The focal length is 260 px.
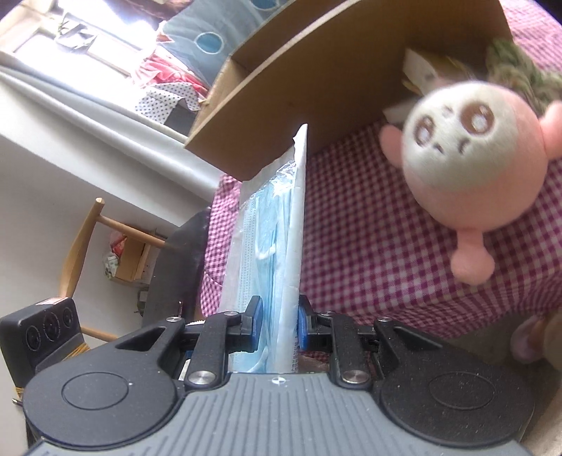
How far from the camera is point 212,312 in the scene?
30.5 centimetres

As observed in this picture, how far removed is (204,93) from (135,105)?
0.790 meters

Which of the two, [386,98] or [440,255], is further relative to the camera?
[386,98]

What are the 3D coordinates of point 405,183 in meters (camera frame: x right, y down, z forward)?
(0.096, -0.042, 0.180)

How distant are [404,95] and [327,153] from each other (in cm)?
10.2

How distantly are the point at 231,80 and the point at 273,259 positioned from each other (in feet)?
1.167

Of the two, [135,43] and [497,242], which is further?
[135,43]

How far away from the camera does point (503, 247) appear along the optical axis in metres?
0.113

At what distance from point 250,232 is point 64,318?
0.166 m

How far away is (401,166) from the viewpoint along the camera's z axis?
15.7cm

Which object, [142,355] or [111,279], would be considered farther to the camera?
[111,279]

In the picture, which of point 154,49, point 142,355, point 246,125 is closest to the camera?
point 142,355

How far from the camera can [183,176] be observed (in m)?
1.116

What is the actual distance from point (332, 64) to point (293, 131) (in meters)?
0.083

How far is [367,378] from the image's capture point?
2.40 inches

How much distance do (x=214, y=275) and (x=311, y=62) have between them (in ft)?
0.866

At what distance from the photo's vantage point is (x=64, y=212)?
114.3 centimetres

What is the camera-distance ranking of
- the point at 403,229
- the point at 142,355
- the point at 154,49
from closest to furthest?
the point at 142,355
the point at 403,229
the point at 154,49

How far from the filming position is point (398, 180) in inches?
7.33

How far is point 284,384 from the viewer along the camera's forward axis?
6.0 centimetres

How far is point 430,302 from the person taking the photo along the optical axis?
0.457ft

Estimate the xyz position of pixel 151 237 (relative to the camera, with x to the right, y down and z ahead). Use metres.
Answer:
(-0.401, -0.005, 0.759)

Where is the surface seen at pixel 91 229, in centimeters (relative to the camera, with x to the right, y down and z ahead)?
(-56.7, -3.0, 64.5)
